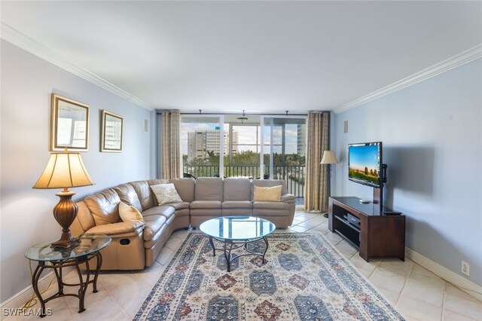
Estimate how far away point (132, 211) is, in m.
2.840
